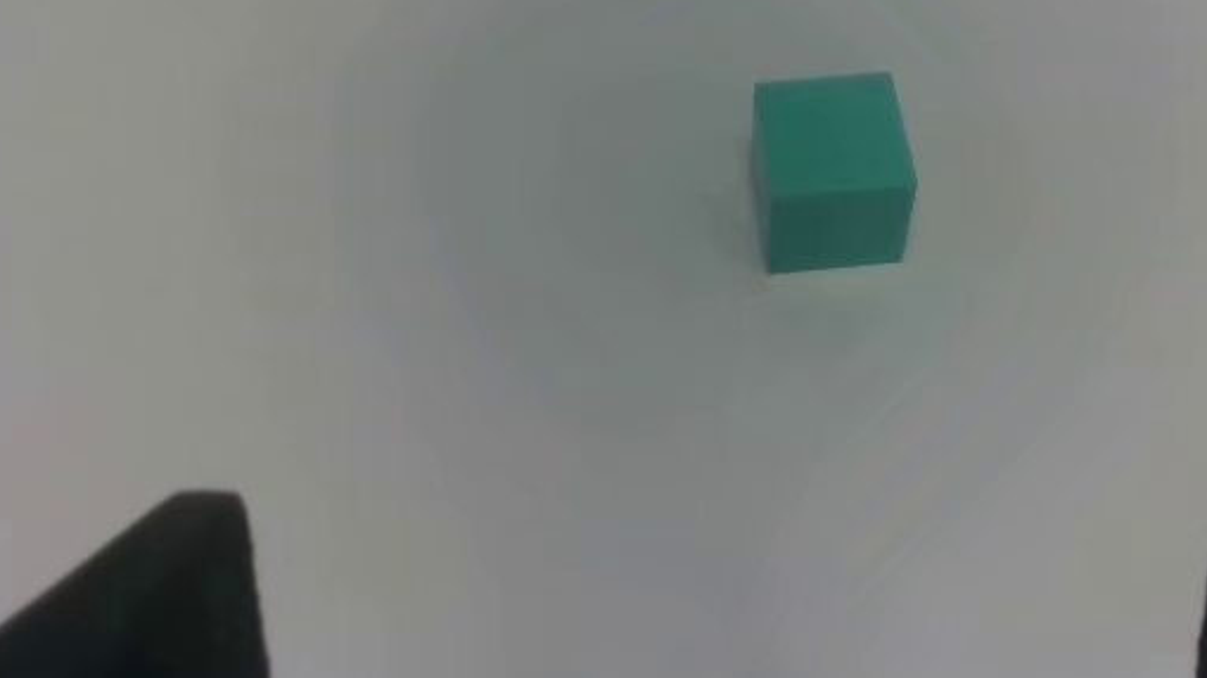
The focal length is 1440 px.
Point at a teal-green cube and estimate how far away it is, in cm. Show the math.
Position in the image: (833, 171)
Opposite edges: (825, 79), (842, 266)
Size in the image = √((842 − 825)² + (266 − 79)²) = 188 px
True size ≈ 5.5 cm
Depth = focal length × true size / size in the image = 1440 × 5.5 / 188 = 42.1 cm
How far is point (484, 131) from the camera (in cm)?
45.6
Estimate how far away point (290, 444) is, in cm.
39.4
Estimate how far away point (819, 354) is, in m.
0.409
